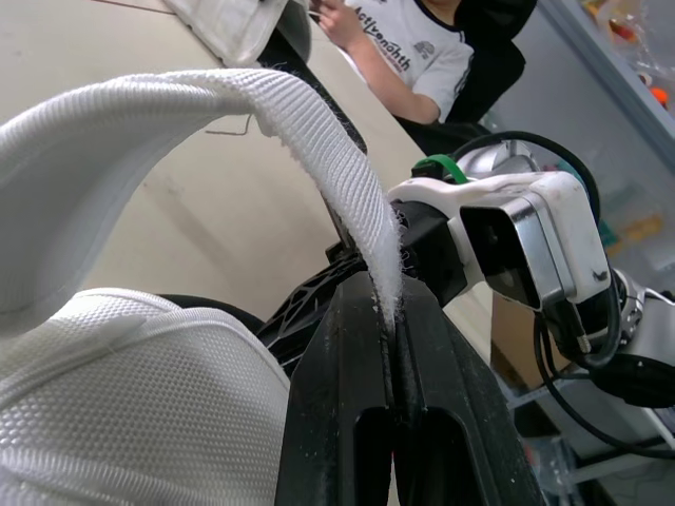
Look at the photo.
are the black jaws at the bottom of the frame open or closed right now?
They are closed, pinching the end of a white strap.
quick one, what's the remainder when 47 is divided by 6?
5, since 6 x 7 = 42
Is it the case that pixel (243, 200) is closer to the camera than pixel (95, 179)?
no
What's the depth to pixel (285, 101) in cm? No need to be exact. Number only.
7
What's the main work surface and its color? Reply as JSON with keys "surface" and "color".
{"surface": "tabletop", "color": "beige"}
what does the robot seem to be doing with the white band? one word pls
Gripping
